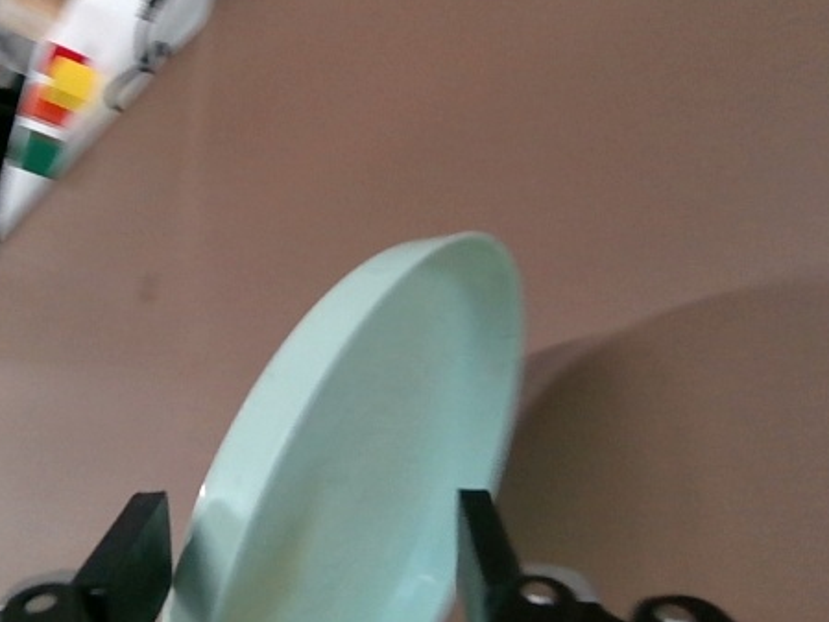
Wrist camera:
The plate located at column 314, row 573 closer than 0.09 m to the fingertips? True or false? True
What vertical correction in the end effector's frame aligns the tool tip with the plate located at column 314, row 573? Down by 0.029 m
